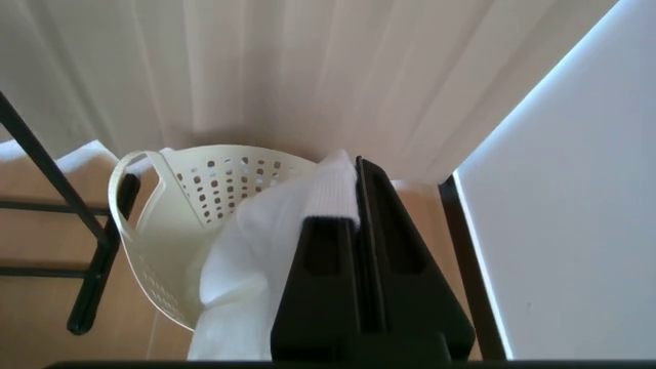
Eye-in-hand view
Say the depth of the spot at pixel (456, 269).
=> 966 millimetres
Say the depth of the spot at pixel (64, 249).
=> 768 millimetres
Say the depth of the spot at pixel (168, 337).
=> 715 millimetres
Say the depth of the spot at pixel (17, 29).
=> 639 millimetres
